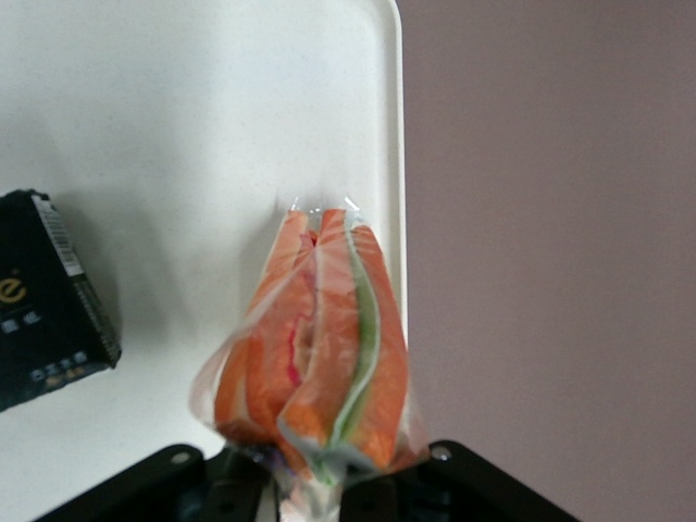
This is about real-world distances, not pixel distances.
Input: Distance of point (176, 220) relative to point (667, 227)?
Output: 33.6 cm
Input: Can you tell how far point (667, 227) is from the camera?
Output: 30.8 cm
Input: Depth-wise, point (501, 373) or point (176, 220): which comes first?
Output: point (176, 220)
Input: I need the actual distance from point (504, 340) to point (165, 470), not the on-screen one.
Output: 21.4 cm
